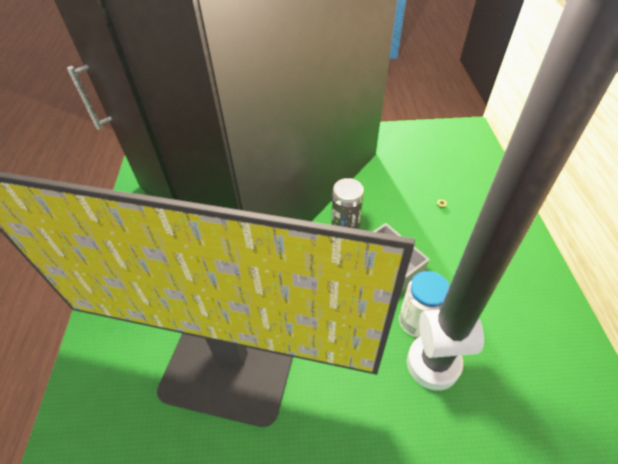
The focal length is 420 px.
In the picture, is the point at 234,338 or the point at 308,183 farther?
the point at 308,183

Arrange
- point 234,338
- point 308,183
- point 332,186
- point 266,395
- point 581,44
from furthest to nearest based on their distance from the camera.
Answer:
point 332,186 > point 308,183 > point 266,395 > point 234,338 > point 581,44

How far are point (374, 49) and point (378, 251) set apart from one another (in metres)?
0.596

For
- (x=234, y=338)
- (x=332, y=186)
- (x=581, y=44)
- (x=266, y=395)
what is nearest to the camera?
(x=581, y=44)

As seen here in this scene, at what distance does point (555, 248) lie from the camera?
924 millimetres

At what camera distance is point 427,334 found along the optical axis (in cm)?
65.3

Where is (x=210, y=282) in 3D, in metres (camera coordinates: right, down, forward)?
(-0.124, 0.064, 0.525)

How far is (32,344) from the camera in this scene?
1.682 meters

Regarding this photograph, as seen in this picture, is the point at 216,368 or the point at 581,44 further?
the point at 216,368

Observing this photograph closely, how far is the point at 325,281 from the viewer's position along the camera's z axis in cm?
46.3

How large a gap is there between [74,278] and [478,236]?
552mm

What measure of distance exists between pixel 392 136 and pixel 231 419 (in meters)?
0.842

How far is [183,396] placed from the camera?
724mm

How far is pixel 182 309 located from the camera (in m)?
0.606

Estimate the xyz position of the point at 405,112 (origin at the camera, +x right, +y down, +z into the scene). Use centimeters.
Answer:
(60.7, -75.3, 264.2)

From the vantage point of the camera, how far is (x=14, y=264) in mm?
1939

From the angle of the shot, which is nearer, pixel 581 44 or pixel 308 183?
pixel 581 44

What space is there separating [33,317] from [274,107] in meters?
1.655

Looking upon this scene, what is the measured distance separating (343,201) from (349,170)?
0.214 meters

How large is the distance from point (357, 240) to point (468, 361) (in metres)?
0.499

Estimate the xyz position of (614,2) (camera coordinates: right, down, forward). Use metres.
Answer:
(0.200, -0.150, 0.274)

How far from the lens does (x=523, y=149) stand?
37.4 cm

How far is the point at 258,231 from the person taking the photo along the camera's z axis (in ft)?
1.379
